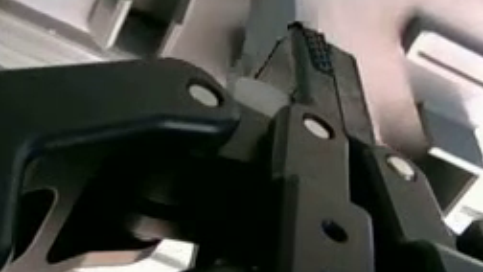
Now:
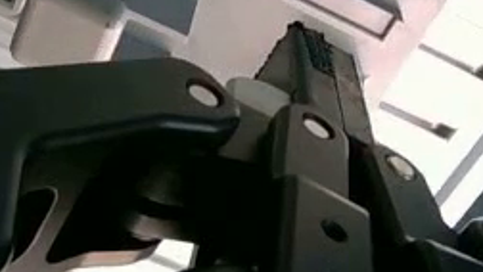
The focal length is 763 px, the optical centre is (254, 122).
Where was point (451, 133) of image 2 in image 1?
out of view
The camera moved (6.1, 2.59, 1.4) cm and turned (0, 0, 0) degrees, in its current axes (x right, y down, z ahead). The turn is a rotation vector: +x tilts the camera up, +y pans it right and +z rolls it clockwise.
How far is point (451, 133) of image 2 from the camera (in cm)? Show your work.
In image 1: out of view, so can't triangulate
Depth by eye ≈ 41.6 cm
